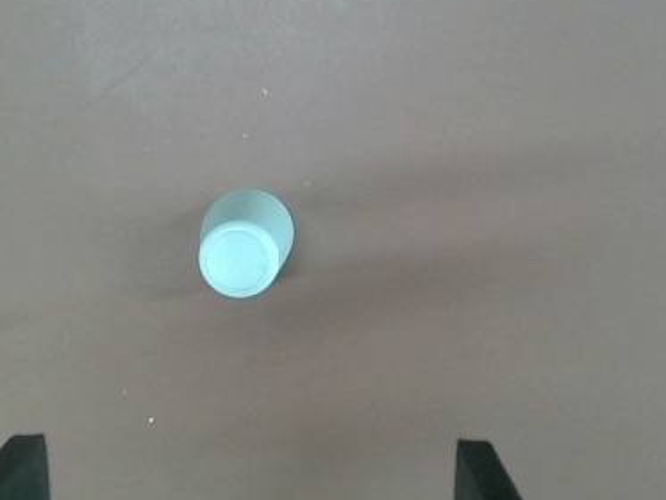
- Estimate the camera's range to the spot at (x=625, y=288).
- 595mm
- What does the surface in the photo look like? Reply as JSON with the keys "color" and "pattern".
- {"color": "brownish grey", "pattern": "plain"}
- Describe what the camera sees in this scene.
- A single pale blue-green cup sits upside down on a plain brownish-grey surface, with soft shadows around it and a few tiny pale specks nearby. Two dark gripper fingertips poke into view at the bottom edge.
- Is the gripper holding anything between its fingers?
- No, it's empty.
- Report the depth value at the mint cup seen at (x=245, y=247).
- 482mm
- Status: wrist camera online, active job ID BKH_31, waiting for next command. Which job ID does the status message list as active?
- The active job ID is BKH_31.
